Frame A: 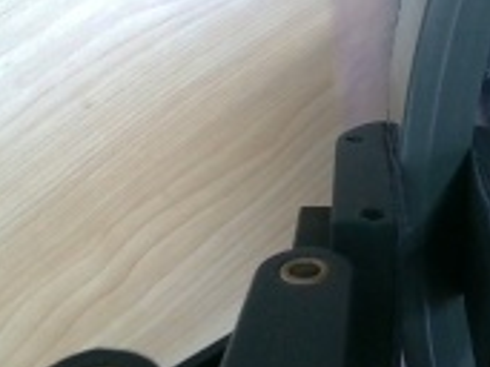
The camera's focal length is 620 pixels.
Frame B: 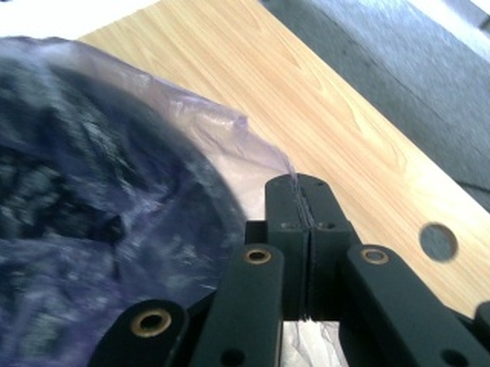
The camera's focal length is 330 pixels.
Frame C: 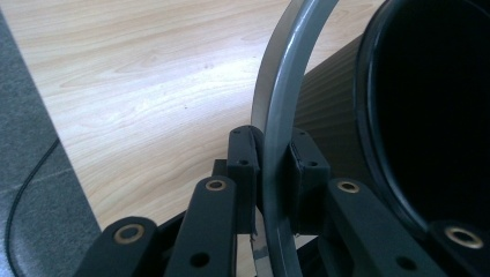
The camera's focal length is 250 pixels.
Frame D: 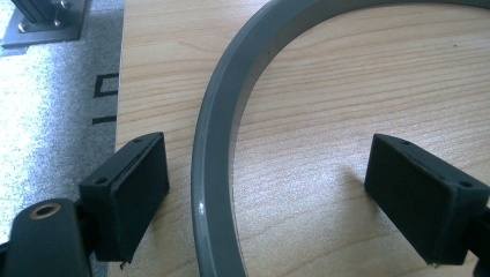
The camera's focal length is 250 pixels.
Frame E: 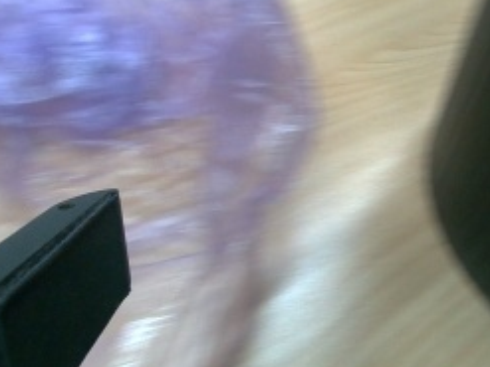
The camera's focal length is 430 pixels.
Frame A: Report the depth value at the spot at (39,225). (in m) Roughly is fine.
The spot at (39,225) is at a depth of 0.41 metres.
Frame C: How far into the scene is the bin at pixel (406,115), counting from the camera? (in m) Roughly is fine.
From the lens, the bin at pixel (406,115) is about 0.34 metres away.
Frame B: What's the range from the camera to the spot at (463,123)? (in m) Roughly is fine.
The estimated depth of the spot at (463,123) from the camera is 1.22 metres.
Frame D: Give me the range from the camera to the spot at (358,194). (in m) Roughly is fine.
The spot at (358,194) appears at a camera distance of 0.10 metres.
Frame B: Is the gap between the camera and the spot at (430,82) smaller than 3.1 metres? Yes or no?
Yes
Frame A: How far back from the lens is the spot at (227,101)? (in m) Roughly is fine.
Seen from the camera, the spot at (227,101) lies at a depth of 0.40 metres.
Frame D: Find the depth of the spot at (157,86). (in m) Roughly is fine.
The spot at (157,86) lies at roughly 0.13 metres from the camera.
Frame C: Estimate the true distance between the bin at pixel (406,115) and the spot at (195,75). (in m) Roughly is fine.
A straight line from the bin at pixel (406,115) to the spot at (195,75) would be 0.32 metres long.
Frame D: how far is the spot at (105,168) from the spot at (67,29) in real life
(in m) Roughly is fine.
A string stretched from the spot at (67,29) to the spot at (105,168) would measure 1.27 metres.
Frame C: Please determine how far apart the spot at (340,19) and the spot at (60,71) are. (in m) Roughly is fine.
The Euclidean distance from the spot at (340,19) to the spot at (60,71) measures 0.51 metres.
